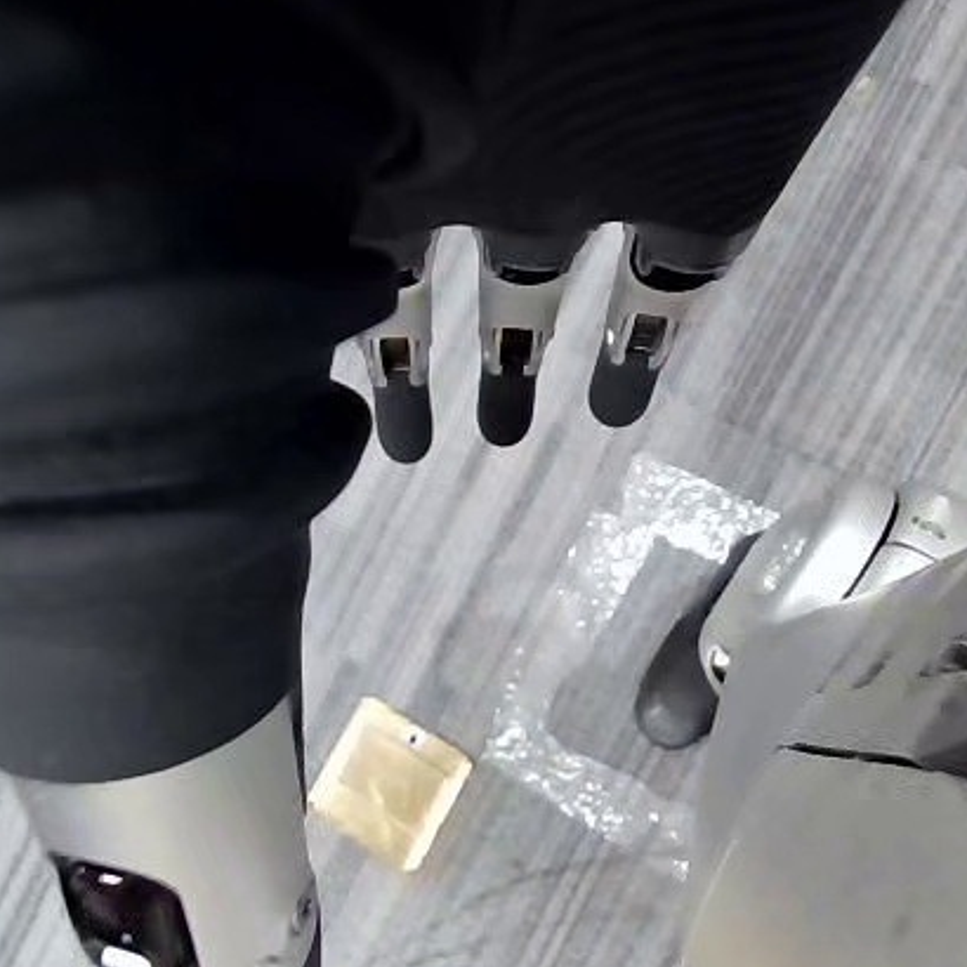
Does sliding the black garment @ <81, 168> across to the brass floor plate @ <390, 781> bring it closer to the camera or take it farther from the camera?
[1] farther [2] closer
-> 1
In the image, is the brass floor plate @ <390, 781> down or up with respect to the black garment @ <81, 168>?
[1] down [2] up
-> 1
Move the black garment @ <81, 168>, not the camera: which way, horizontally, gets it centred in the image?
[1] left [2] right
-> 2
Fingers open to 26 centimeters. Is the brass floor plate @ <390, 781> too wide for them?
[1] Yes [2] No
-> 2
